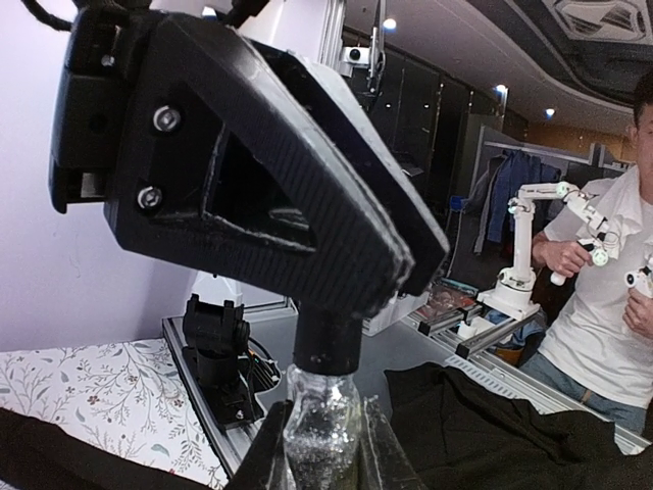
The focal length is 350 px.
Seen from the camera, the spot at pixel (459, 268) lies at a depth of 5ft.
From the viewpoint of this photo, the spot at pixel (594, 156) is 7ft away.
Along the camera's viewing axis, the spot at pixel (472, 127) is 14ft out.
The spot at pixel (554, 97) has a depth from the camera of 13ft.
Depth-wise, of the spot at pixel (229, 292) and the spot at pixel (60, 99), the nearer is the spot at pixel (60, 99).
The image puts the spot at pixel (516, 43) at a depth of 10ft.
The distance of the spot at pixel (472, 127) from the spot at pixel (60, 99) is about 16ft.
